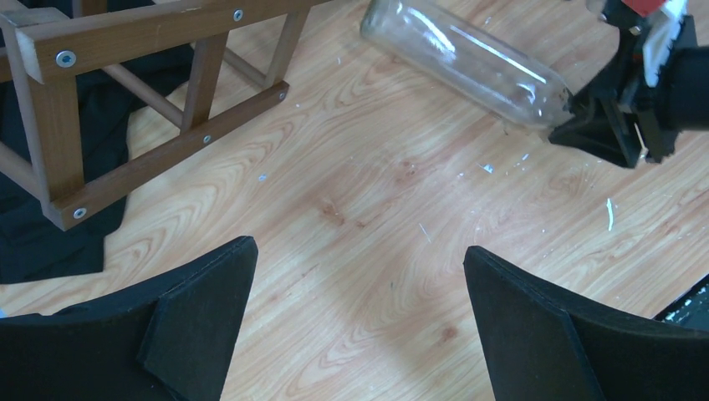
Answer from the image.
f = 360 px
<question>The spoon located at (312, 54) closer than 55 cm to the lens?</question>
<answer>No spoon in view</answer>
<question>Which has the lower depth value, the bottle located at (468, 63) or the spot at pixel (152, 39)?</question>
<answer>The spot at pixel (152, 39)</answer>
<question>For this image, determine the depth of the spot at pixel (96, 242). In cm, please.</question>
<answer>35.3 cm</answer>
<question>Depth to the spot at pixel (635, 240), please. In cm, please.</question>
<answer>37.3 cm</answer>
